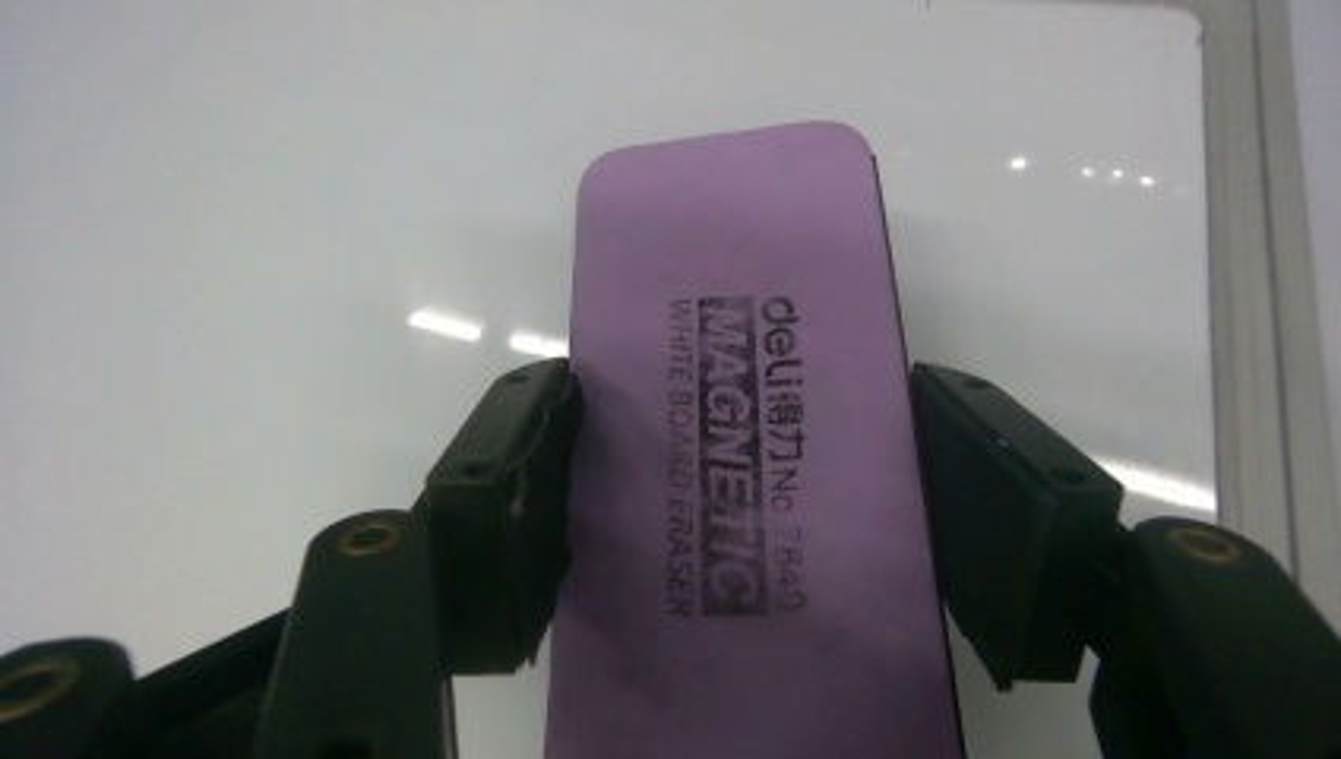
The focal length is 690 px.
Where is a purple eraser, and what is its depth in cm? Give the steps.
Location: (751, 627)
Opposite edges: (580, 441), (912, 441)
Size in the image = 912 − 580 = 332 px
Real size ≈ 4.1 cm
Depth = focal length × real size ÷ size in the image = 690 × 4.1 ÷ 332 = 8.5 cm
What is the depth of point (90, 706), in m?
0.05
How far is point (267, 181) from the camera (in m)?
0.19
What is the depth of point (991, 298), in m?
0.14
